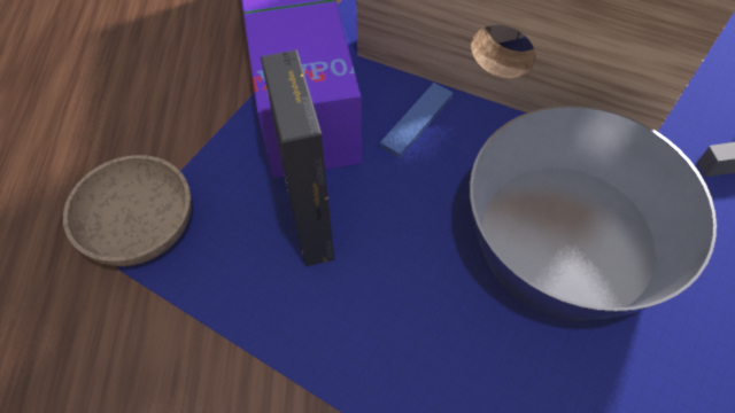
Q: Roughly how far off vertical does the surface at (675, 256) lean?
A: About 17°.
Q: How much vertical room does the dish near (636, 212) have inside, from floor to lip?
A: About 42 mm.
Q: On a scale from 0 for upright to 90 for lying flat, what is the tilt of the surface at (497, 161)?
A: About 16°.
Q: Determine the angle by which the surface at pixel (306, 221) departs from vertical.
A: About 0°.
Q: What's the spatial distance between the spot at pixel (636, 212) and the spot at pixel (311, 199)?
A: About 195 mm.
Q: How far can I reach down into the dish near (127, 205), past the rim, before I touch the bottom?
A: About 14 mm.
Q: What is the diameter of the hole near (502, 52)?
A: About 40 mm.
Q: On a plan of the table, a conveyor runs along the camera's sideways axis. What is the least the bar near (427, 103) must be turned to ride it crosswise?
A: About 36°.
